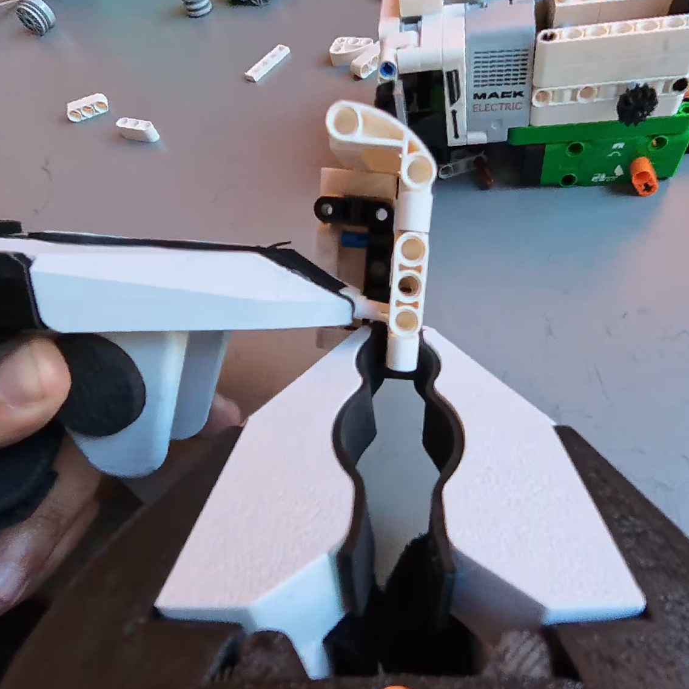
Length of the straight line joining the spot at pixel (293, 454) and the spot at pixel (266, 502)? I need it in cm. Answer: Around 1.2 cm, point to point.
Length of the straight line joining the spot at pixel (159, 211) and the spot at pixel (429, 27)? I need it in cm. Answer: Around 15.5 cm, point to point.
Length of the straight line joining the spot at pixel (239, 662) and the spot at pixel (489, 632)? I need it in cm. Answer: Around 3.4 cm, point to point.
When you look at this picture and think about how far things are from the camera, which would you say is nearer, the spot at pixel (229, 50) or the spot at pixel (429, 27)? Answer: The closer one is the spot at pixel (429, 27).
Range to the spot at pixel (489, 632)? I need it in cm. Answer: 6.6 cm from the camera.
How far is the spot at pixel (239, 662) from where the picture was taken? I need it in cm. Answer: The camera is 5.9 cm from the spot at pixel (239, 662).
What depth would a depth sensor at the camera report for the spot at pixel (159, 211)? I need it in cm. Answer: 26.7 cm.
Could you estimate how far the spot at pixel (266, 502) is from the camera? I need it in cm. Answer: Maybe 7.9 cm.
